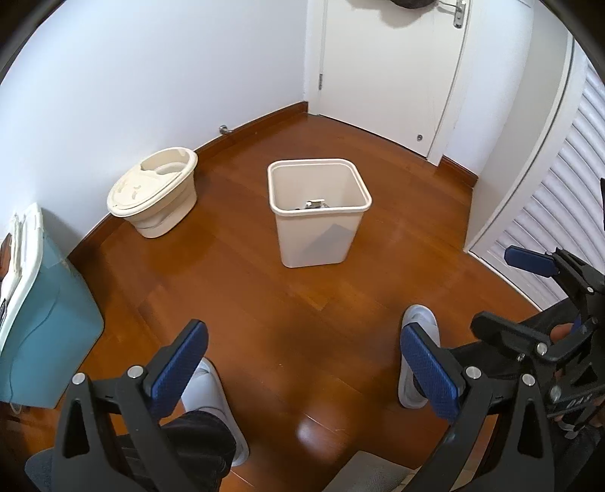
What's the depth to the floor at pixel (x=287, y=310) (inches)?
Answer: roughly 24.7 inches
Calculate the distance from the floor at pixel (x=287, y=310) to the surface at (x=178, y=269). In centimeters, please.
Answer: roughly 37.9 centimeters
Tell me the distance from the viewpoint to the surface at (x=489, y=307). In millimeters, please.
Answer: roughly 638 millimeters
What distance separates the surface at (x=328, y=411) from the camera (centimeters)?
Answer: roughly 47.5 centimeters
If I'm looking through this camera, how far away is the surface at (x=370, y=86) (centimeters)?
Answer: roughly 104.5 centimeters
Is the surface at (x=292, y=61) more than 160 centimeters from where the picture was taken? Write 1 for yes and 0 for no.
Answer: 0
